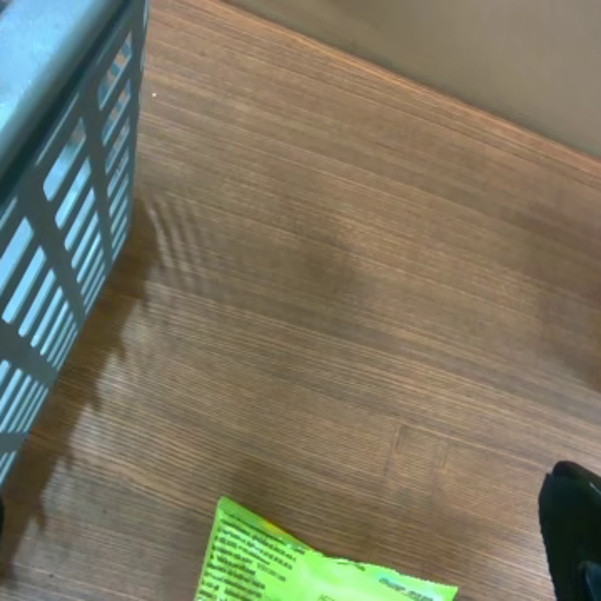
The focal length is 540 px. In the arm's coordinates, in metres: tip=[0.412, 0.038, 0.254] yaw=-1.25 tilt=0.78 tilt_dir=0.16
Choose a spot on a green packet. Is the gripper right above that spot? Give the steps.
Green packet: at (262, 566)
Going straight down, the gripper lands at: (204, 481)
Error right in the image ~ 0.034 m
Error up in the image ~ -0.046 m
Image right, in the arm's axes = (cos(yaw), sin(yaw)) = (cos(-1.25), sin(-1.25)) = (0.315, -0.949)
Image up, in the arm's axes = (-sin(yaw), cos(yaw)) = (0.949, 0.315)
Move = error right * image right + error up * image up = 0.034 * (0.315, -0.949) + (-0.046) * (0.949, 0.315) = (-0.033, -0.047) m
New position = tip + move = (0.412, 0.038) + (-0.033, -0.047) = (0.379, -0.009) m
Length of the move = sqrt((-0.033)**2 + (-0.047)**2) = 0.057 m
Lined up (within 0.02 m)? 0.057 >= 0.02, so no
